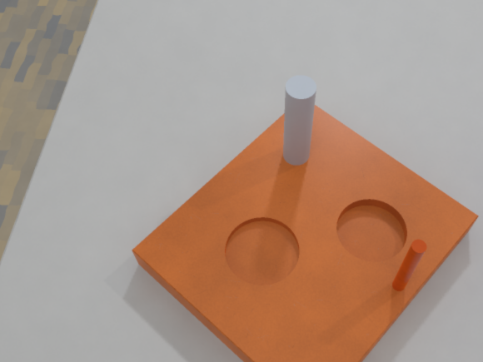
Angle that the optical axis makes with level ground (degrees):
58
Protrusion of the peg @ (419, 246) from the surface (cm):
4
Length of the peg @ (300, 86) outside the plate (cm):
5
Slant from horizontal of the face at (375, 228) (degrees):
0
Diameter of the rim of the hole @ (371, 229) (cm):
3
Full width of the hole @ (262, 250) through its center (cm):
4
